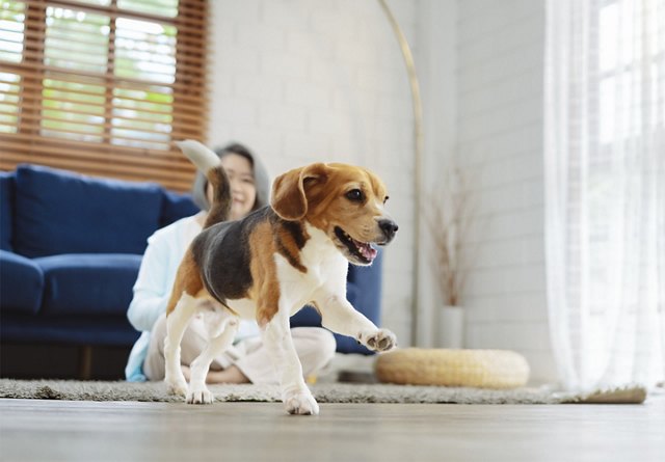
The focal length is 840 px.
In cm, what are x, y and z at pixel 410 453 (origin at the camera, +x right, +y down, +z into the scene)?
(8, 21, 80)

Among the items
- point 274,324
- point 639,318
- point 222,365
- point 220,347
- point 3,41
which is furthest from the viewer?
point 3,41

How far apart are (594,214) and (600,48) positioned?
0.71m

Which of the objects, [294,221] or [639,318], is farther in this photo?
[639,318]

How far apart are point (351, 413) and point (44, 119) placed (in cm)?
307

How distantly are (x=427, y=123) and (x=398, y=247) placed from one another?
2.33 ft

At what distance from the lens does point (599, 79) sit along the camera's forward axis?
3.54 meters

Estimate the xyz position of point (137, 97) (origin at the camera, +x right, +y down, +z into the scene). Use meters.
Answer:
(-0.98, -0.67, 4.20)

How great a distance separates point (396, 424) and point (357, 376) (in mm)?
2877

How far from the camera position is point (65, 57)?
161 inches

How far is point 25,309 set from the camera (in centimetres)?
287

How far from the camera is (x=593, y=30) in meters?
3.58

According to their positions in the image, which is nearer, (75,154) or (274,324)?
(274,324)

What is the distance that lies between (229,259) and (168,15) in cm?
324

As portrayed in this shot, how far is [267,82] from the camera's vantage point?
4414 mm

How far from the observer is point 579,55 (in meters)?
3.62

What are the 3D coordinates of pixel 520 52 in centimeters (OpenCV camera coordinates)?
(95, -91, 424)

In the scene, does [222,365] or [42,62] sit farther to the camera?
[42,62]

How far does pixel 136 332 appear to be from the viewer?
3.01m

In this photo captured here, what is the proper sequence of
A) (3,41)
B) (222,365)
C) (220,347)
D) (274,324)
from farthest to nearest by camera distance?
(3,41) > (222,365) > (220,347) > (274,324)

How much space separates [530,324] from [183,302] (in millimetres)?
2835

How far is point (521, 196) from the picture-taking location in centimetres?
413

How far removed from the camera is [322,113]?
14.8 ft
